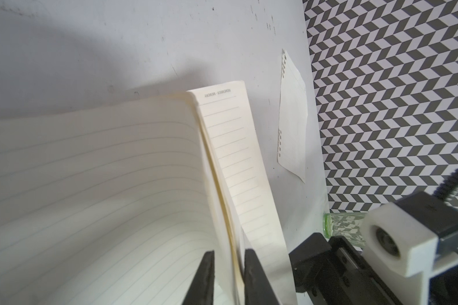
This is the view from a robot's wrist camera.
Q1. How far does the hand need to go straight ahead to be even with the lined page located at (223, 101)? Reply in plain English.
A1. I'd say 127 millimeters.

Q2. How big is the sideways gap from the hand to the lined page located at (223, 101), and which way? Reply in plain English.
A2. About 9 millimeters to the right.

